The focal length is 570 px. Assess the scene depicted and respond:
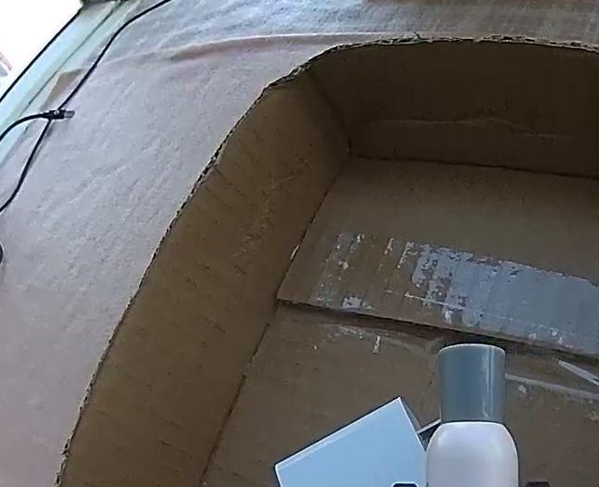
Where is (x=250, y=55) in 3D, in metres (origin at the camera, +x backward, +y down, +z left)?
(-0.385, -0.131, 0.040)

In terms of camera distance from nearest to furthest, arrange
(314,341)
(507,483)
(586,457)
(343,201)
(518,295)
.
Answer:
(507,483) < (586,457) < (518,295) < (314,341) < (343,201)

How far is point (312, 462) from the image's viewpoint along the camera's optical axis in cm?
16.3

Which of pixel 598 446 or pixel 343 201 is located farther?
pixel 343 201

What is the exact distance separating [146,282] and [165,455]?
0.204ft

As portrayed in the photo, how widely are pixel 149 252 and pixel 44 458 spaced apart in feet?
0.398

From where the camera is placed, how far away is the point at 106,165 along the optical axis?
1.280 ft

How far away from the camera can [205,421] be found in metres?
0.210

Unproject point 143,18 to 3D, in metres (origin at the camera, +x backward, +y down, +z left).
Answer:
(-0.550, -0.234, 0.174)

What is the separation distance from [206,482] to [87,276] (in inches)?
6.55

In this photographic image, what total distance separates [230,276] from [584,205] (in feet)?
0.452

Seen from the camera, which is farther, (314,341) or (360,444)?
(314,341)

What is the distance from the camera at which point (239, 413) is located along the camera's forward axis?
0.216 m

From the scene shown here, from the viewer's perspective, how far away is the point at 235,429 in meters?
0.213

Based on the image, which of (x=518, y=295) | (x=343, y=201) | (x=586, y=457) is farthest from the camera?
(x=343, y=201)

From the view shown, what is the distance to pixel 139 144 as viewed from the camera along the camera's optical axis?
1.254ft

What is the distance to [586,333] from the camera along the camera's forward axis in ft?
0.544

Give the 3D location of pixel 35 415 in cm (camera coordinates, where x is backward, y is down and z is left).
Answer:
(-28.4, 8.4, 15.2)

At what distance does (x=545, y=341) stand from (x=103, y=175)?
12.45 inches

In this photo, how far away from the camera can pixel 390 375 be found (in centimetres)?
19.3

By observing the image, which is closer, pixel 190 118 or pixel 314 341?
pixel 314 341

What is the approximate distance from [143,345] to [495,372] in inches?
4.95

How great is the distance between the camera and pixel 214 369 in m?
0.214
